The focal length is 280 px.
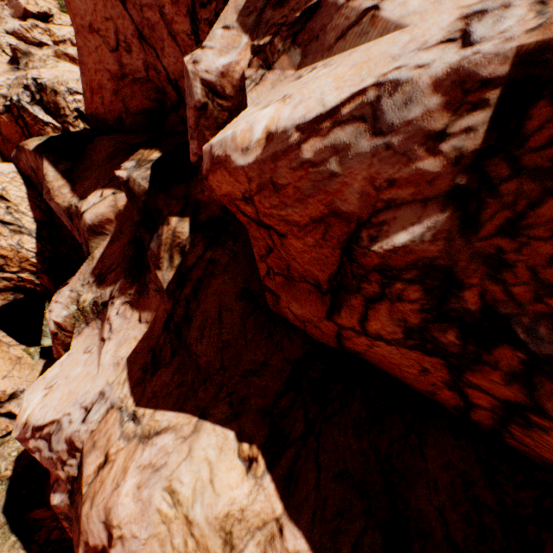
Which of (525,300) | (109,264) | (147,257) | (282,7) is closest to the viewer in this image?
(525,300)

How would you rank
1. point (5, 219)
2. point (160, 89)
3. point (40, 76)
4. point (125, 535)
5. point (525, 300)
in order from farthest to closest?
1. point (40, 76)
2. point (5, 219)
3. point (160, 89)
4. point (125, 535)
5. point (525, 300)

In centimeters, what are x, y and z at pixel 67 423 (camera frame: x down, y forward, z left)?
(589, 1106, 835)

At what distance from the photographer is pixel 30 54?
90.1ft

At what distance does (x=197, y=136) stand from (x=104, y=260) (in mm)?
10206

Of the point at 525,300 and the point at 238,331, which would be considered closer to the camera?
the point at 525,300

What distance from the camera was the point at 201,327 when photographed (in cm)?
1060

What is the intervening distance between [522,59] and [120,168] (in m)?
15.2

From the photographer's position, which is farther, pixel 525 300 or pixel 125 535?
pixel 125 535

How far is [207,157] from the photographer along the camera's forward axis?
7.64 meters

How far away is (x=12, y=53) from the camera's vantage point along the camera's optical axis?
91.1ft

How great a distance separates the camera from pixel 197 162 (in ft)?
37.0

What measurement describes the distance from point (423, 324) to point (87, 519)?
10.7 meters

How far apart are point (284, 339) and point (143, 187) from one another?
9.62 metres

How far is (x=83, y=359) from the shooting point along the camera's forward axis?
13883 mm

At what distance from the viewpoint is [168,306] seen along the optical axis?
11.7 meters

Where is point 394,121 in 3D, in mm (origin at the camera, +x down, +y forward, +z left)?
(-2750, 4902, -2091)

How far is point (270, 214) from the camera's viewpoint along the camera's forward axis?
6977 mm

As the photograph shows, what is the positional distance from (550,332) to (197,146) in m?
11.6

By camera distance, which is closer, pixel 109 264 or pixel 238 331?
pixel 238 331

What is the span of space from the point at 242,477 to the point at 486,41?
10594 millimetres

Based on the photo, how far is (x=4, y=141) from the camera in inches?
951

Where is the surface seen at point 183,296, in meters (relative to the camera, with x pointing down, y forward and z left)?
(0.83, 11.32, 3.80)
